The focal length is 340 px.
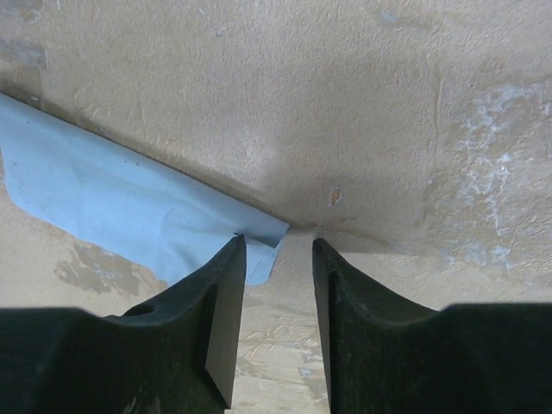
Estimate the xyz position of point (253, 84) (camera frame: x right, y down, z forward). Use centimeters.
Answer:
(-1.0, -4.5, 11.9)

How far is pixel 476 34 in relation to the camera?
0.317 feet

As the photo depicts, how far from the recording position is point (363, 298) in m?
0.081

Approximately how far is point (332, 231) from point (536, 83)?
0.085 meters

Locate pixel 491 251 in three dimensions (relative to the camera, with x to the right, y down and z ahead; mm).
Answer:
(84, 16, 134)

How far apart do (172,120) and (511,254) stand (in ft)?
0.476

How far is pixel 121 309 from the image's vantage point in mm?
217

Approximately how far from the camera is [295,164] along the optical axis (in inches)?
5.22

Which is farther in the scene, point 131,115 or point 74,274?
point 74,274

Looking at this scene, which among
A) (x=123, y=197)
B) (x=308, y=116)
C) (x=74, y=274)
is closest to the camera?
(x=308, y=116)

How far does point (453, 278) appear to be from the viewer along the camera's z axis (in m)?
0.146

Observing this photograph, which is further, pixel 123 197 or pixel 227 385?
pixel 123 197

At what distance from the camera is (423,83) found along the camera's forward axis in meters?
0.107

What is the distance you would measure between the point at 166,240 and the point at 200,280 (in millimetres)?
80

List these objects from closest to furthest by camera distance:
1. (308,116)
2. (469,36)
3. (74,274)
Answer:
(469,36) < (308,116) < (74,274)

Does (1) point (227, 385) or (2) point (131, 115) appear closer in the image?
(1) point (227, 385)

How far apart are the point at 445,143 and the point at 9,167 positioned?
201 millimetres

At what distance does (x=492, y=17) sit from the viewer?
3.69 inches

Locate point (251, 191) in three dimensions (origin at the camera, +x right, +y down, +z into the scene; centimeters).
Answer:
(-1.3, -0.9, 14.4)

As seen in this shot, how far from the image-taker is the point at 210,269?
0.106 meters

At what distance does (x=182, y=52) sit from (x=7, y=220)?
15.7 centimetres

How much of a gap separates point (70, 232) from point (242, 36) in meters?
0.146

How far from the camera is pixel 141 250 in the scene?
0.180m
